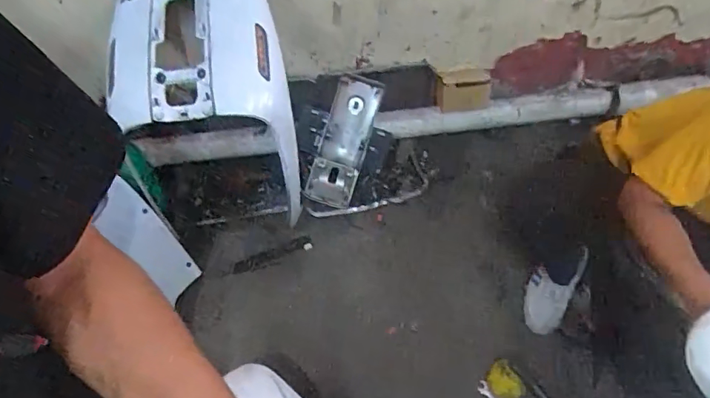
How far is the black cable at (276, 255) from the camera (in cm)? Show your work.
Edges: (231, 271), (311, 240)
Real span ≈ 26.2 cm
Apparent span = sqrt((311 - 231)^2 + (271 - 240)^2) = 86 px
Focal length ≈ 490 px
Depth = focal length * real span / apparent span = 490 * 26.2 / 86 = 149.3 cm
